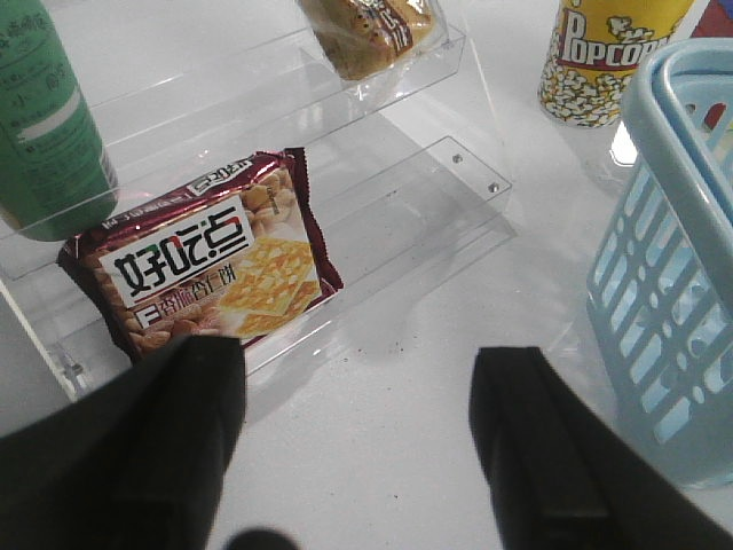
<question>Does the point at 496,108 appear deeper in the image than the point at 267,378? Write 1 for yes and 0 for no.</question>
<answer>1</answer>
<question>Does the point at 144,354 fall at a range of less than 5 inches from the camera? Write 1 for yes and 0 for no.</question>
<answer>0</answer>
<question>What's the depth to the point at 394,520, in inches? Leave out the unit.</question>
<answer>13.1</answer>
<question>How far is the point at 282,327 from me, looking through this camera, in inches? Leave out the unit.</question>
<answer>15.2</answer>
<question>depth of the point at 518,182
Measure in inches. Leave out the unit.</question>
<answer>20.1</answer>
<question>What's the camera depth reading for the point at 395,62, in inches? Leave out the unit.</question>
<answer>14.5</answer>
